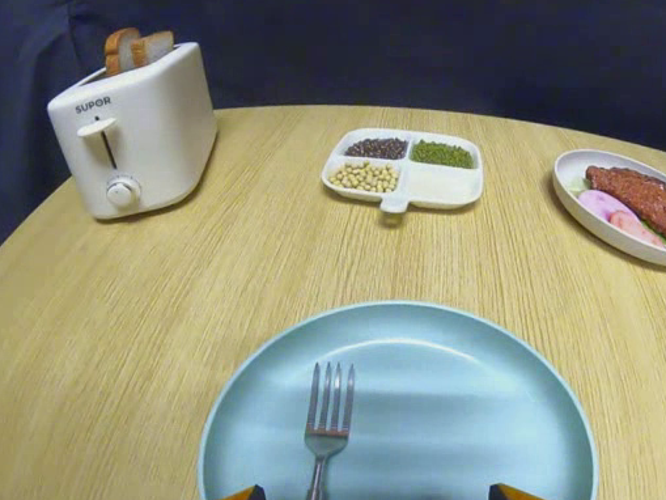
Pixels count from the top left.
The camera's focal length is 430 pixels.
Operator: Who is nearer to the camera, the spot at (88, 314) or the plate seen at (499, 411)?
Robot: The plate seen at (499, 411), by the look of it.
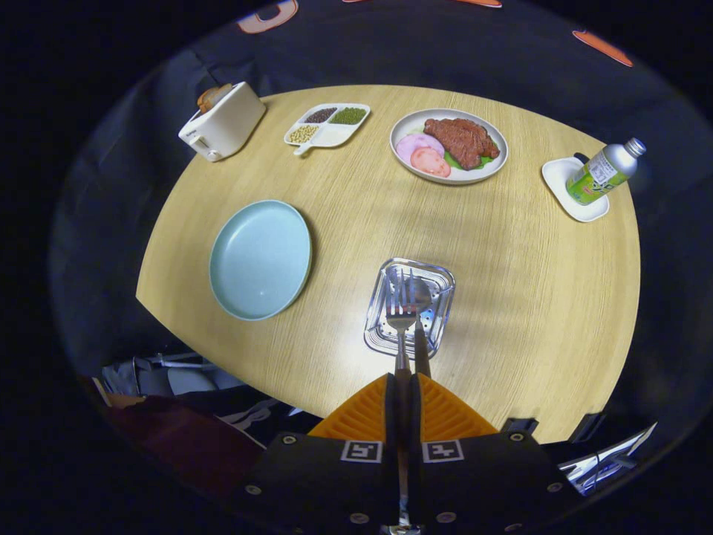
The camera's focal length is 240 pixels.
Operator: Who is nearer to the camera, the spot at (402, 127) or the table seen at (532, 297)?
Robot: The table seen at (532, 297), by the look of it.
